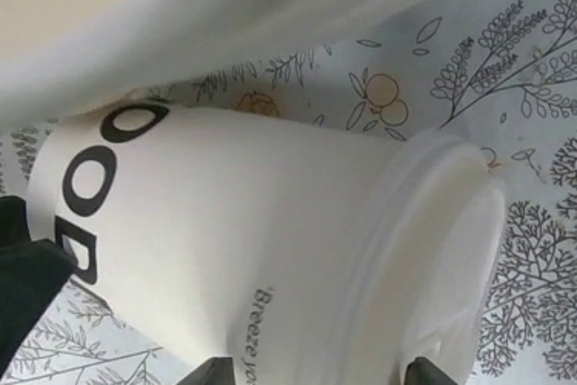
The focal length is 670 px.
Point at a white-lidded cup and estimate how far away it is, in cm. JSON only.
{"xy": [279, 241], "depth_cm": 14.5}
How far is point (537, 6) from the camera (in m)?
0.18
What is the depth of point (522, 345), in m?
0.22
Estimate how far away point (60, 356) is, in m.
0.30
